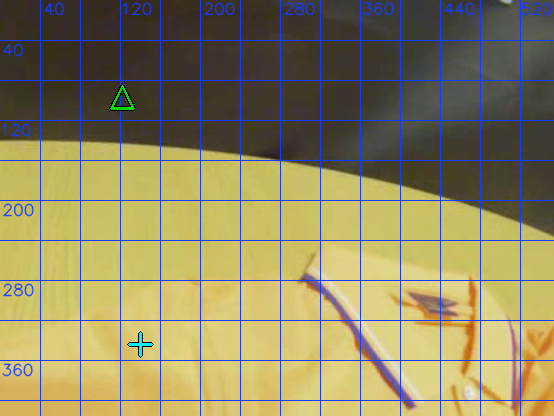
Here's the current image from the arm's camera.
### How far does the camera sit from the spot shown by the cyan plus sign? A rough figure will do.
19 centimetres.

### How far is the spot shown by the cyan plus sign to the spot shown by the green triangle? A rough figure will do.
29 centimetres.

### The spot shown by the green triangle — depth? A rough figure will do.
40 centimetres.

